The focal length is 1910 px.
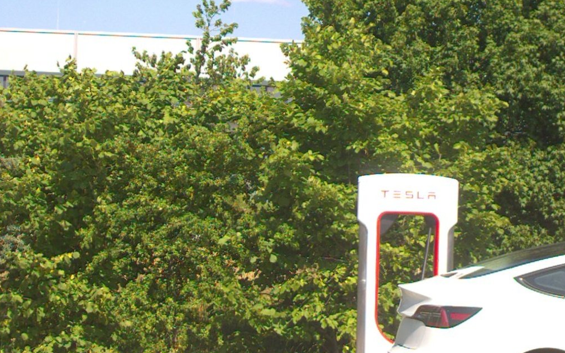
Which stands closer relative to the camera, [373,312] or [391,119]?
[373,312]

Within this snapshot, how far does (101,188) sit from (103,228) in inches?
14.3

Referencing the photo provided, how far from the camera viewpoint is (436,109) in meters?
19.4

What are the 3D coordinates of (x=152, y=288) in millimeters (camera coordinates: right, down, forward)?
(-1205, 1032, 17704)

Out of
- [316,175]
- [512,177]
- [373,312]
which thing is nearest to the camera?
[373,312]

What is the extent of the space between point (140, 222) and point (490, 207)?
3232 millimetres

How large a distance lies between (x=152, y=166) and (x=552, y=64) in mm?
4940

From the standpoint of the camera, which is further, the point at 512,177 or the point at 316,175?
the point at 512,177

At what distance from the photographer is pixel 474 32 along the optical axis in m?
19.6

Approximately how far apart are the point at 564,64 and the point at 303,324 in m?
4.26

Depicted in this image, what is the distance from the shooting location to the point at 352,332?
59.2 feet

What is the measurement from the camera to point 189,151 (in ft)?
58.0

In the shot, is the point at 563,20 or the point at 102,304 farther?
the point at 563,20

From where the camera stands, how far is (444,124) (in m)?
17.7

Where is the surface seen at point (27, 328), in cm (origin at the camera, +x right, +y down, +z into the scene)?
(-238, 141, 1778)

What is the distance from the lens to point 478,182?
1754 cm

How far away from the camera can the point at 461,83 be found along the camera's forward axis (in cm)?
1945

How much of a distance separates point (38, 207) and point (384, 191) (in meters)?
3.57

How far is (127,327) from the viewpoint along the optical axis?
59.5 ft

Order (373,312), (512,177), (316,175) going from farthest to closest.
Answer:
1. (512,177)
2. (316,175)
3. (373,312)

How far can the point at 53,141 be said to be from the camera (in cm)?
1768

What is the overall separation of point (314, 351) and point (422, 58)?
333 cm

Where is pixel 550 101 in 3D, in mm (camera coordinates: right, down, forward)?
(2776, -768, 19901)
